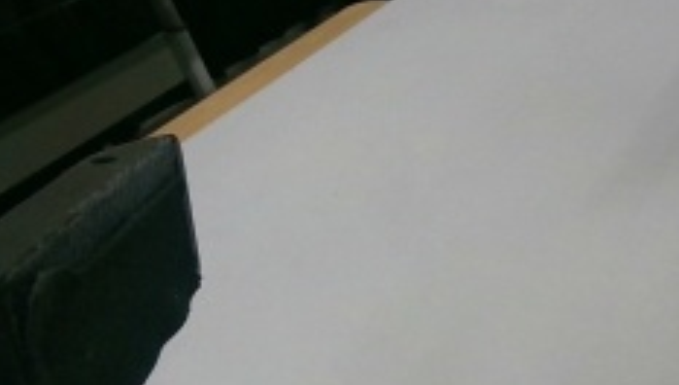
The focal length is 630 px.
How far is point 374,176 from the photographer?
0.394m

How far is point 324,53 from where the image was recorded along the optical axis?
598 mm

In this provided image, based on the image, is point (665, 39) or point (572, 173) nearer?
point (572, 173)

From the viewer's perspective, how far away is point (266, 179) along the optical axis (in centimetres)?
43.3

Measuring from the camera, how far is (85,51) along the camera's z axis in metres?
2.103

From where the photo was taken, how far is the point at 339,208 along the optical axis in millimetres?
376

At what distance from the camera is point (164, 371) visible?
31.0 cm

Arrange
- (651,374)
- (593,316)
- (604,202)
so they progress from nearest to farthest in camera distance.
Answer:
(651,374), (593,316), (604,202)

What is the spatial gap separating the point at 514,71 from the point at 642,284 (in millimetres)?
236

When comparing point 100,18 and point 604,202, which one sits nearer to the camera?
point 604,202

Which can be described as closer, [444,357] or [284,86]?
[444,357]

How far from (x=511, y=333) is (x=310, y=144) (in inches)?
9.37

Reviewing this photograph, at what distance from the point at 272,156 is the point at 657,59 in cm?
27.4

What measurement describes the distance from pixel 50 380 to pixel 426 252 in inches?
10.21

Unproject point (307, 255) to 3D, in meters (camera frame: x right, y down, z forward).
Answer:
(-0.016, 0.034, 0.348)

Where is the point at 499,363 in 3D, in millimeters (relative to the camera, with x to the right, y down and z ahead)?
(64, 68, 246)

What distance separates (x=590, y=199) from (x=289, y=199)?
18.3 centimetres

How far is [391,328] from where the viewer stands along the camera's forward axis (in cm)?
28.2

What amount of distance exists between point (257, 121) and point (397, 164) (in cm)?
16.3

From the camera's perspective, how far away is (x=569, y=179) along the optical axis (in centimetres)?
32.6

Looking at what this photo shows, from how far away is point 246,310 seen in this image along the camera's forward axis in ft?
1.073

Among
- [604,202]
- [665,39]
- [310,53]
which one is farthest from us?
[310,53]

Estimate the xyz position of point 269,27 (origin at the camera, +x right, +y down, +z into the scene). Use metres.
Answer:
(-0.270, -0.665, 2.626)
